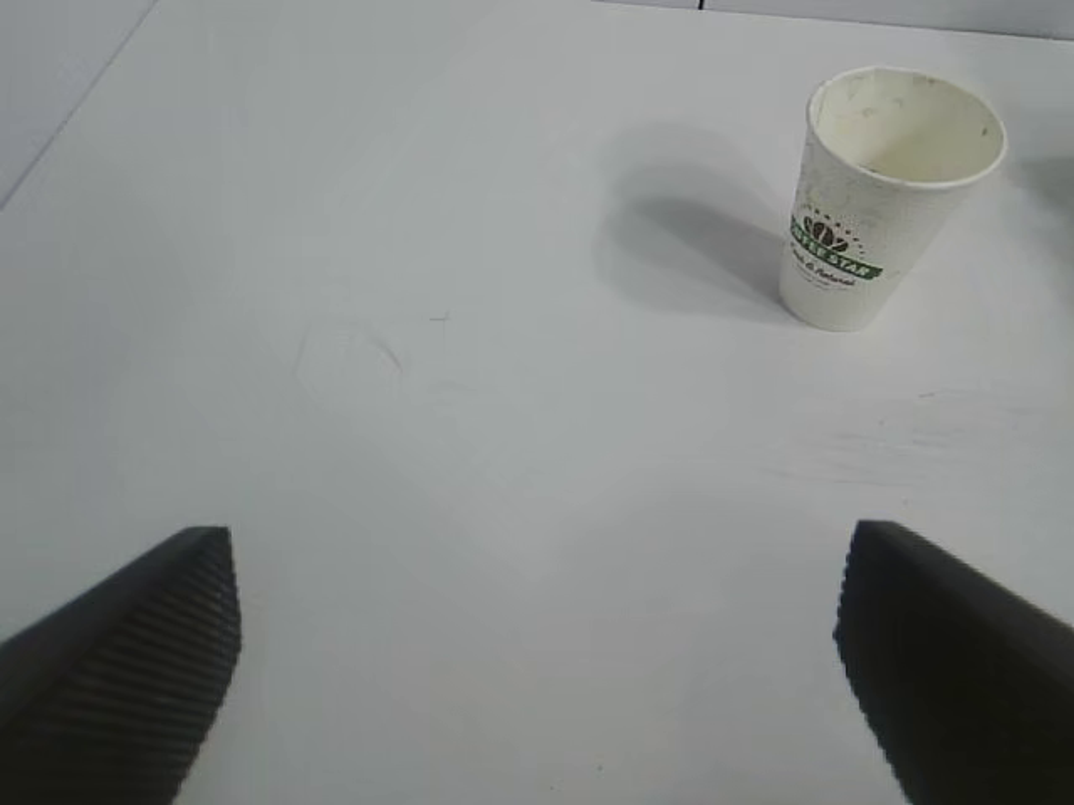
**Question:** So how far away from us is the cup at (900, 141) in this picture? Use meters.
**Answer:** 0.453 meters.

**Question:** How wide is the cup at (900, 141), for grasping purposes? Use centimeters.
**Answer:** Approximately 7.8 centimeters.

